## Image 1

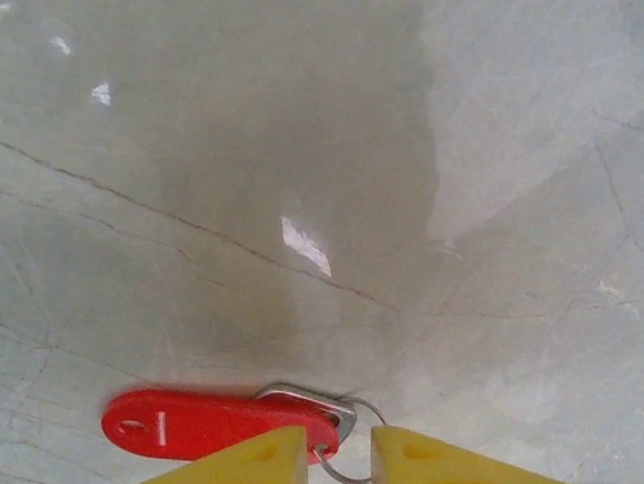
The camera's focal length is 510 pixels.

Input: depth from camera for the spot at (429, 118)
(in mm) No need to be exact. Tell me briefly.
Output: Close to 69 millimetres.
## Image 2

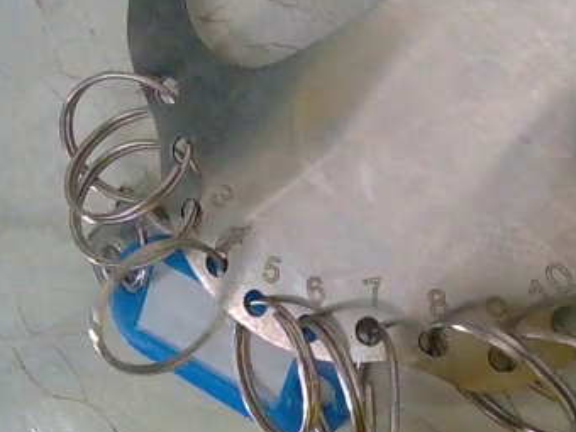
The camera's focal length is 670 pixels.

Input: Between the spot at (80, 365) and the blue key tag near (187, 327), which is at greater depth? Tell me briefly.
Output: It would be the spot at (80, 365).
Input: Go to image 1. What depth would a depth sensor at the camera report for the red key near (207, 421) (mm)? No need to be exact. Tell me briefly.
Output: 102 millimetres from the camera.
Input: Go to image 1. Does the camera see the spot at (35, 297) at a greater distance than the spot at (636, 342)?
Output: No.
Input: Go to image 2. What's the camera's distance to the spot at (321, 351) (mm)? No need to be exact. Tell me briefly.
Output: It's about 99 millimetres away.
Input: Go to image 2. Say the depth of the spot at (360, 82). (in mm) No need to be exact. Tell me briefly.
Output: Roughly 93 millimetres.
